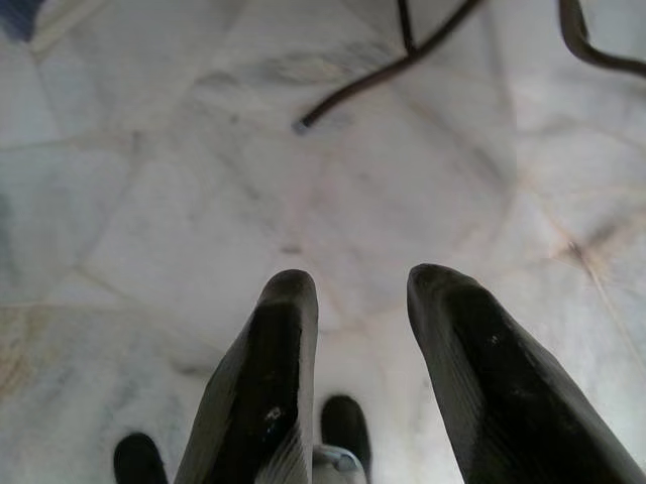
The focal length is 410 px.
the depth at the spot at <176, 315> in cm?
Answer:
approximately 69.5 cm
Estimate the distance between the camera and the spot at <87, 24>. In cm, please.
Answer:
approximately 88.8 cm
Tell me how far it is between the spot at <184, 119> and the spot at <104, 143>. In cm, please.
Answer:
approximately 17.5 cm
